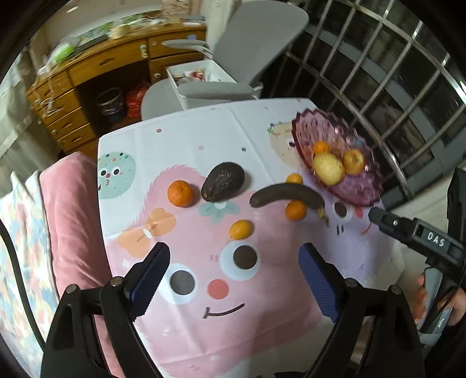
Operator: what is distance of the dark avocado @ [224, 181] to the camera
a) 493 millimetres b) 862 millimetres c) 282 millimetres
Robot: c
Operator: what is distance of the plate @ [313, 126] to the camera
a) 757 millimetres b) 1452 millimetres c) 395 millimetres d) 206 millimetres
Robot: c
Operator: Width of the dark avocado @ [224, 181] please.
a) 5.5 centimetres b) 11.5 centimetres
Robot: a
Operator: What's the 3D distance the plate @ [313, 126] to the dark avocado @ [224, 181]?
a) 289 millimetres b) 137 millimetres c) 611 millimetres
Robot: a
